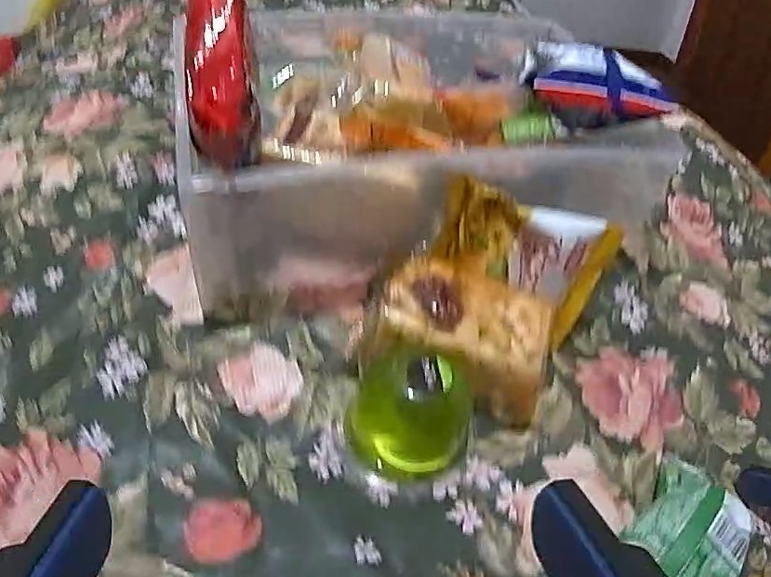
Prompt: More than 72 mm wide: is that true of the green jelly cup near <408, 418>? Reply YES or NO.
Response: NO

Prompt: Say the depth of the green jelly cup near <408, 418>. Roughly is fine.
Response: 20 cm

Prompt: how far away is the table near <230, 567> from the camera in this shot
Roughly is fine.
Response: 18 cm

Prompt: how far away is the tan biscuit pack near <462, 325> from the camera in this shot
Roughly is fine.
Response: 22 cm

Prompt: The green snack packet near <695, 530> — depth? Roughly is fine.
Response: 17 cm

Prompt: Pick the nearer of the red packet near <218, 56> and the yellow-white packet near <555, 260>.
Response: The red packet

